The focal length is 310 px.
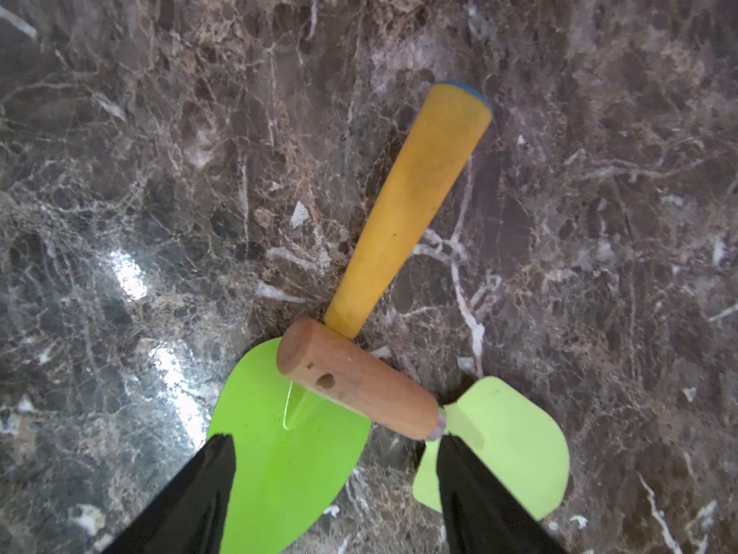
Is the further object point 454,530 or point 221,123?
point 221,123

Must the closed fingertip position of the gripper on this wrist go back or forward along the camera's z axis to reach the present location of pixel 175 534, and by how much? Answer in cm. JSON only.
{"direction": "back", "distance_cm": 3.6}

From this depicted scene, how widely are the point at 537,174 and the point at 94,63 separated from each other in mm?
207

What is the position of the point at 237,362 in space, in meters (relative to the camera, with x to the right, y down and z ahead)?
(-0.062, 0.037, 0.139)

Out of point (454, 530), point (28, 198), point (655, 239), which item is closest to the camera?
point (454, 530)

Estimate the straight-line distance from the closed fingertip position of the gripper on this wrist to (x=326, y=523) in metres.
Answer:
0.10

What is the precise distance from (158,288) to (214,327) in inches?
1.12

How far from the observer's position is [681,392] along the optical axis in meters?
0.22

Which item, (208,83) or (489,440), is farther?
(489,440)

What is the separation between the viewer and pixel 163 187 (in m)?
0.12

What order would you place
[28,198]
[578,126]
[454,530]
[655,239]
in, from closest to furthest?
[454,530]
[28,198]
[578,126]
[655,239]

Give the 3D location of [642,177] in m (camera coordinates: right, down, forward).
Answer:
(0.149, -0.051, 0.190)

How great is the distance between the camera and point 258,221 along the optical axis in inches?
5.32

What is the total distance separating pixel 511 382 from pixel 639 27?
187mm

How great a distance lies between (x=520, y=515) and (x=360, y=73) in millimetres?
155

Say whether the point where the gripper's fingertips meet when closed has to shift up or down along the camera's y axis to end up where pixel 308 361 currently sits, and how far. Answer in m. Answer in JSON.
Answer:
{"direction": "up", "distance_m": 0.022}

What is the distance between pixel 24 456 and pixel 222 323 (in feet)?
0.33

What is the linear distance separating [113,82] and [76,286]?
0.08 m

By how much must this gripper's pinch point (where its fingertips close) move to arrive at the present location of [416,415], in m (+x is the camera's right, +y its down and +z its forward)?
(0.031, 0.007, 0.045)

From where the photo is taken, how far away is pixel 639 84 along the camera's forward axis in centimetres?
18.2

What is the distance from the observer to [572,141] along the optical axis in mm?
175

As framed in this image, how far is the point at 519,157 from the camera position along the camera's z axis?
168mm

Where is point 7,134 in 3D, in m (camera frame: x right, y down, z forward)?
(-0.142, -0.053, 0.106)

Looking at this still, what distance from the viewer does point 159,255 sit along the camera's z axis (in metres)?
0.12

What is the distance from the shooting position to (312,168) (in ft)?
0.46

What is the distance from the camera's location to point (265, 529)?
14.6cm
